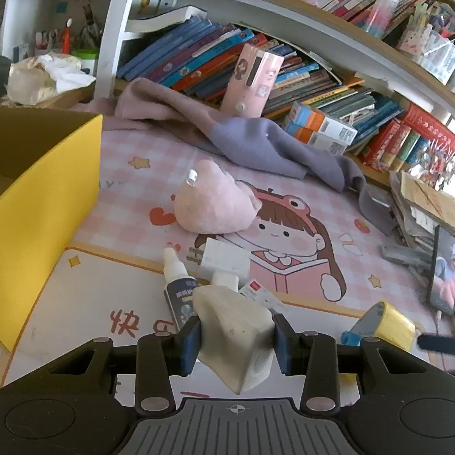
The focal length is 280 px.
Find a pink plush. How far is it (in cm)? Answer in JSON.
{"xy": [211, 204], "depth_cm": 29.5}
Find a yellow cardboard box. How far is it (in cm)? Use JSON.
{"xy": [34, 189], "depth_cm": 17.1}
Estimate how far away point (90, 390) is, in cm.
6.0
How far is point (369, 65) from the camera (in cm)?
57.0
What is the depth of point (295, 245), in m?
0.39
